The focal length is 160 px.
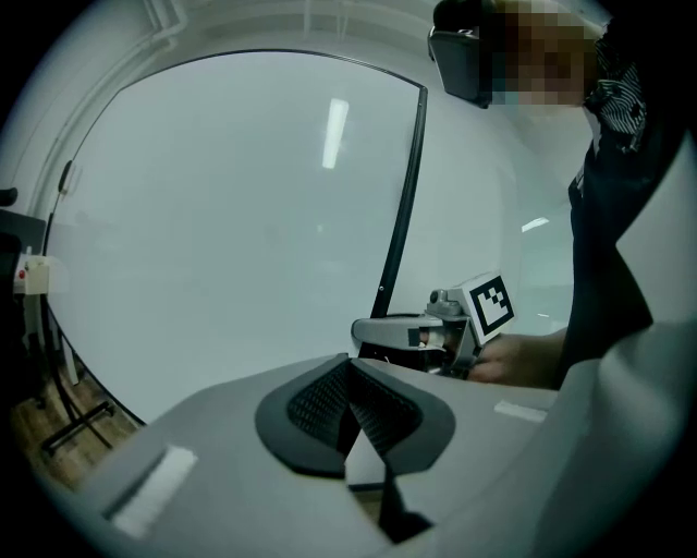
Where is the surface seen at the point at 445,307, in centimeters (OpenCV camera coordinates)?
(11.8, 3.8, 17.9)

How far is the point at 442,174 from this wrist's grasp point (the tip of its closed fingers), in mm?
805

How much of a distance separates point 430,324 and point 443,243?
545 mm

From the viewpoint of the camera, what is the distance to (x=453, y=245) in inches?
23.52

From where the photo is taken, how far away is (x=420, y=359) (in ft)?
0.592

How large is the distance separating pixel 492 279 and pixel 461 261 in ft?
1.796

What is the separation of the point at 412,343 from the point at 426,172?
2.307 ft

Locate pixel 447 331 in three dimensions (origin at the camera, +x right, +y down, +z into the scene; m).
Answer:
(0.112, 0.063, 0.165)

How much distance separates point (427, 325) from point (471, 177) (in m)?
0.878

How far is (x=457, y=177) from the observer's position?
0.609 metres

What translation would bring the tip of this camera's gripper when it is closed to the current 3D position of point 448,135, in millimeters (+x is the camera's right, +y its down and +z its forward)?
(504, -778, 500)

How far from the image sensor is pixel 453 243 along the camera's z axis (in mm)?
598

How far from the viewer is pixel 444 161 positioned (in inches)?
23.58

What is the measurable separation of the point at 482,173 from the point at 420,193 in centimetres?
48.3

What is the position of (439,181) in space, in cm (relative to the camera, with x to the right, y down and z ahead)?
(38.8, -40.6, 59.1)

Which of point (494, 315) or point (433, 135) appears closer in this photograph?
point (494, 315)

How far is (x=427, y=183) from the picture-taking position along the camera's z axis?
1.905ft

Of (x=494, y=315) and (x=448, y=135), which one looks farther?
(x=448, y=135)

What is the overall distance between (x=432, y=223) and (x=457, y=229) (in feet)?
0.438

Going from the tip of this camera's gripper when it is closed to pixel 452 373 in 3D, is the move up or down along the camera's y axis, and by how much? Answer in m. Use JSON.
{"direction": "down", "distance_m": 0.064}

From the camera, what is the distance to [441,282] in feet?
1.909

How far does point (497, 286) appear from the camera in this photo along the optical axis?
0.151 meters

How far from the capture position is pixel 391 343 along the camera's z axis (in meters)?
0.174
